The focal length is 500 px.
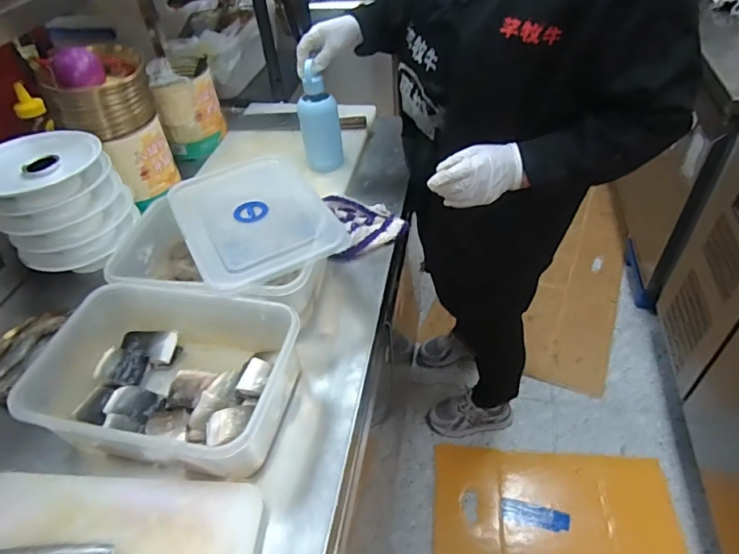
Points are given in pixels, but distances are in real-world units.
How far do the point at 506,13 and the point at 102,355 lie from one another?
718mm

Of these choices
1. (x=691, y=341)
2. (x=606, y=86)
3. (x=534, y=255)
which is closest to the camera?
(x=606, y=86)

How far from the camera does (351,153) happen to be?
3.522 ft

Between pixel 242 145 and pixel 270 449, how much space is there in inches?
28.47

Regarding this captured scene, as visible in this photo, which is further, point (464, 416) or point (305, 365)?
point (464, 416)

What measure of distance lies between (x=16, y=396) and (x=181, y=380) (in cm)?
18.2

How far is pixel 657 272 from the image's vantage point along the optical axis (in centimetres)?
161.1

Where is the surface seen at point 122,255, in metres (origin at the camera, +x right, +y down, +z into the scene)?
(-0.364, -0.031, 0.741)

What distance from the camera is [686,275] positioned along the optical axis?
1429 mm

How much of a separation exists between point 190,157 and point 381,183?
442 millimetres

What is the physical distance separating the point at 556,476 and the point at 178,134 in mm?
1255

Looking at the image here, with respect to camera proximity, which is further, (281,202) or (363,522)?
(363,522)

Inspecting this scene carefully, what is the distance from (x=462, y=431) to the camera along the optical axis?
4.649ft

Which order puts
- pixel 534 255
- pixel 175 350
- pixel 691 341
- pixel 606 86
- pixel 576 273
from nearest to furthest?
pixel 606 86, pixel 175 350, pixel 534 255, pixel 691 341, pixel 576 273

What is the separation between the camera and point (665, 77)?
626 millimetres

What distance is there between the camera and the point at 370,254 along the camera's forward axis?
0.85 meters

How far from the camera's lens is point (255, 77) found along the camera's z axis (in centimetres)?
128.4

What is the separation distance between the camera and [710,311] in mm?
1285

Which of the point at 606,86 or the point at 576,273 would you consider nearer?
the point at 606,86

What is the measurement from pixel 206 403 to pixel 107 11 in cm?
109.8

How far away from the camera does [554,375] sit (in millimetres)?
1588

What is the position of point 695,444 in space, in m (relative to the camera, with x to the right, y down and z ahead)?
(0.820, 0.421, 1.241)

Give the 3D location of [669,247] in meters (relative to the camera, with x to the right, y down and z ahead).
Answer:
(0.946, -0.093, 1.563)
